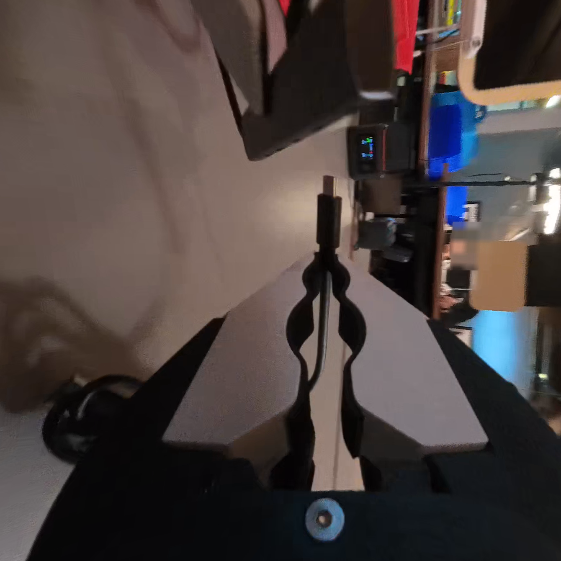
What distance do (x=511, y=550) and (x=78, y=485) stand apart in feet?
0.23

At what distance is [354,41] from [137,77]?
146mm

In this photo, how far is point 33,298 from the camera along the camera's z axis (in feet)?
0.45

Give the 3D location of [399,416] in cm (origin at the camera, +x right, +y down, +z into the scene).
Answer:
(2.5, 2.8, 6.6)

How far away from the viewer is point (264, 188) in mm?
284

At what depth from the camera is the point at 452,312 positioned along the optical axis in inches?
84.67

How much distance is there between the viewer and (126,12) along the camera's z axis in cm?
16.3

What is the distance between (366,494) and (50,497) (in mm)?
147

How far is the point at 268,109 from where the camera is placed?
0.11 metres

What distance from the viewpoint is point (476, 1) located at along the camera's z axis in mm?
384

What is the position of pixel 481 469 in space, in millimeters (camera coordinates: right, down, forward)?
(36, 34, 55)

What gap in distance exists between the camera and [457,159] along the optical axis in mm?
1783

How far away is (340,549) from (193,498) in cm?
2.6

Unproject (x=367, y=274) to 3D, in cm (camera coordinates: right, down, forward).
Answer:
(3.1, -0.2, 11.4)

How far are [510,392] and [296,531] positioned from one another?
0.174 feet

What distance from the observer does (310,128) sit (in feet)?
0.29

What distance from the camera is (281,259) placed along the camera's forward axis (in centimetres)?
31.8

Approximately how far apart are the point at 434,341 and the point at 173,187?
16.1 centimetres
